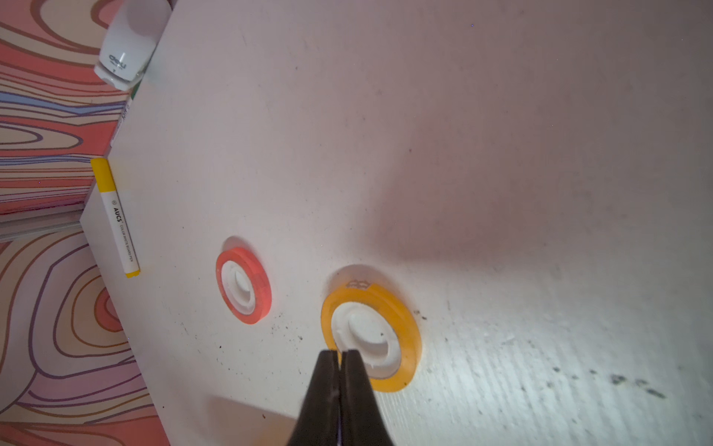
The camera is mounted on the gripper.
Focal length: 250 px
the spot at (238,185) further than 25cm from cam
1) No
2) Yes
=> 1
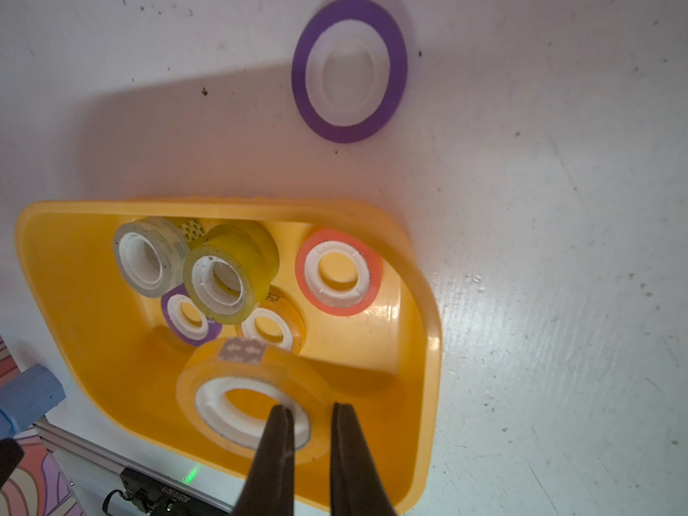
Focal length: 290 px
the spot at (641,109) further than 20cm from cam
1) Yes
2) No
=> 2
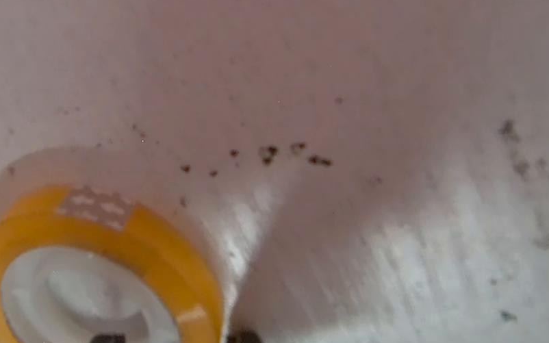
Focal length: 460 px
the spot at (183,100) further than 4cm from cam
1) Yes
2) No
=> 1
